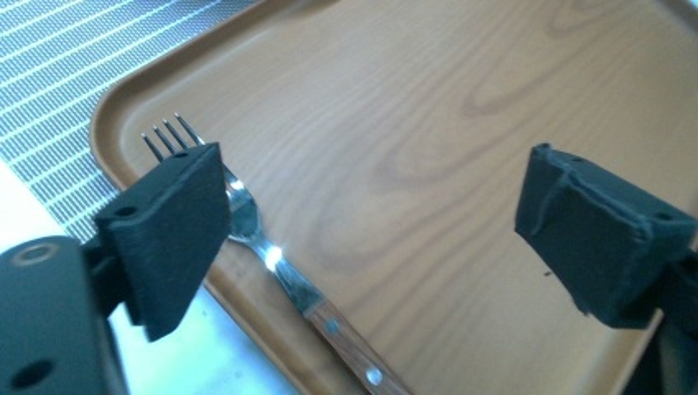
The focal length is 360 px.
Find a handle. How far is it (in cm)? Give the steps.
Position in the image: (359, 357)
Edge pixels: (344, 363), (367, 344)
Span in the image = √((367 − 344)² + (363 − 344)²) = 30 px
Real span ≈ 1.3 cm
Distance = focal length × real span / span in the image = 360 × 1.3 / 30 = 15.6 cm
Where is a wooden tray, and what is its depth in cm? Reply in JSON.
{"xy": [376, 106], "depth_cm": 19.6}
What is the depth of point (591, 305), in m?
0.074
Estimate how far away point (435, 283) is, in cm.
17.2
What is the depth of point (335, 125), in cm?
18.8
